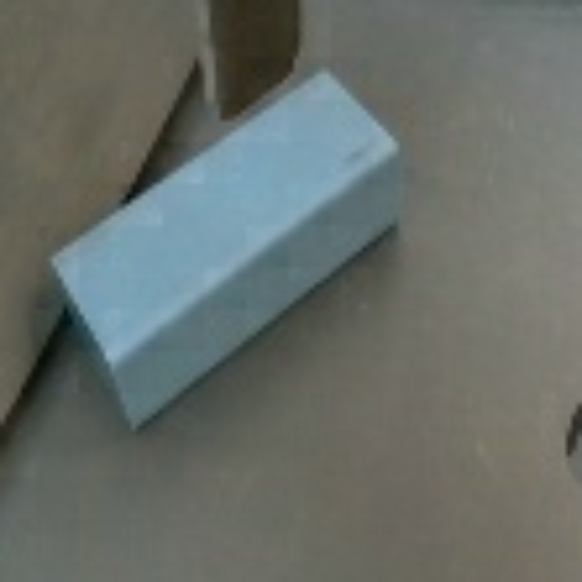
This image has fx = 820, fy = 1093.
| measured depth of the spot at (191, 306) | 9.2 in |
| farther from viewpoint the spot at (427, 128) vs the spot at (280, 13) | the spot at (427, 128) |
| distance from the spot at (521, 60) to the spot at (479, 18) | 1.0 in |
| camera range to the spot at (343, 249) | 10.3 in |
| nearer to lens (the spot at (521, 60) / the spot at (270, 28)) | the spot at (270, 28) |
